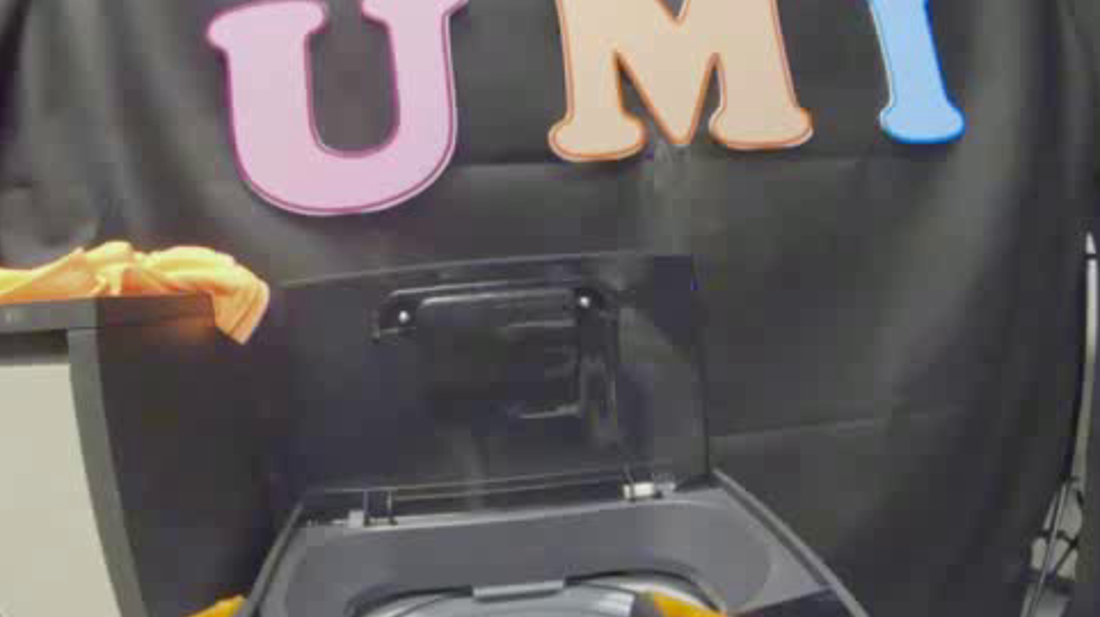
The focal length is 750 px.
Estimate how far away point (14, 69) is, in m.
0.752
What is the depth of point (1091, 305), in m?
0.818
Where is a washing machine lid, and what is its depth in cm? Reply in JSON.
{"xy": [490, 378], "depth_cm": 60.7}
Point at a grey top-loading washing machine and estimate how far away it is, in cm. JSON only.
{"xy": [499, 485], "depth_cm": 60.7}
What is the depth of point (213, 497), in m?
0.448
